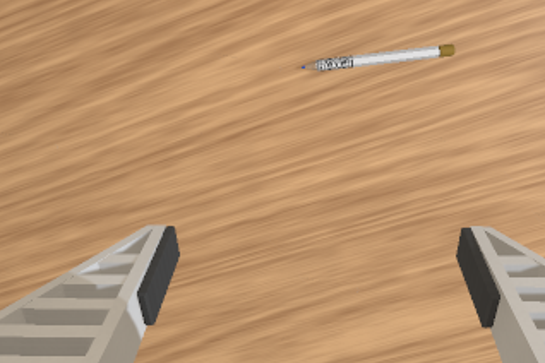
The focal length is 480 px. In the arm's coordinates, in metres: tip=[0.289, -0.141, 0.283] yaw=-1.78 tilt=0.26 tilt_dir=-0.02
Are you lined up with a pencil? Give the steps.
Pencil: pixel (381, 57)
Where the gripper would land: (334, 94)
Offset right in the picture ≈ 0.031 m
Offset up in the picture ≈ 0.026 m
Picture right, in the arm's axes = (cos(yaw), sin(yaw)) = (cos(-1.78), sin(-1.78)) = (-0.208, -0.978)
Picture up, in the arm's axes = (-sin(yaw), cos(yaw)) = (0.978, -0.208)
Move = offset right · picture right + offset up · picture up = 0.031 · (-0.208, -0.978) + 0.026 · (0.978, -0.208) = (0.019, -0.036) m
New position = tip + move = (0.289, -0.141) + (0.019, -0.036) = (0.308, -0.177) m
Length of the move = √(0.019² + (-0.036)²) = 0.041 m
Lined up (within 0.02 m)? 0.041 ≥ 0.02, so no
